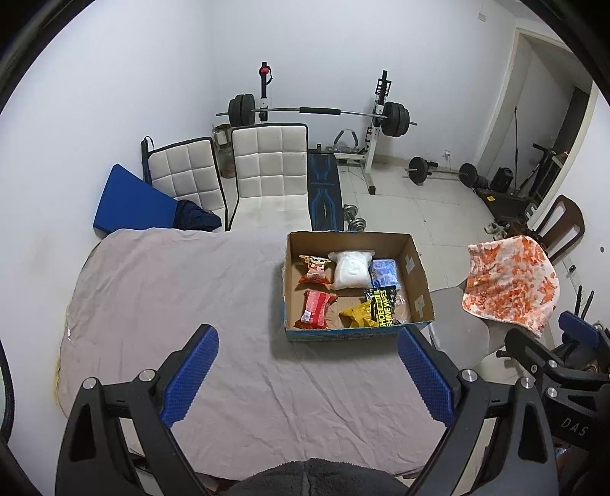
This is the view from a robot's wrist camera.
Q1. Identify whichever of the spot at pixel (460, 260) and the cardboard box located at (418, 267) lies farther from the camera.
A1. spot at pixel (460, 260)

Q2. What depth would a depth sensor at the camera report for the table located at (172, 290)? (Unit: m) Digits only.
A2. 0.609

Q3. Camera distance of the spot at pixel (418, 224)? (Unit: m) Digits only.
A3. 1.895

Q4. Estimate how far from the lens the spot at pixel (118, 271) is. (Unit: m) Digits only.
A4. 0.616

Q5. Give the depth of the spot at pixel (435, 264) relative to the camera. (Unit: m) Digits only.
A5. 1.635

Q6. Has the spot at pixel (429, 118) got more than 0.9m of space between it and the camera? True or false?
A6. true

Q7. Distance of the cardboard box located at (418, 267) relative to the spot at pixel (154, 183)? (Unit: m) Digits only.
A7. 1.298

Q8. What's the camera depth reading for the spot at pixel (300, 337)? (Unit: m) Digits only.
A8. 0.507

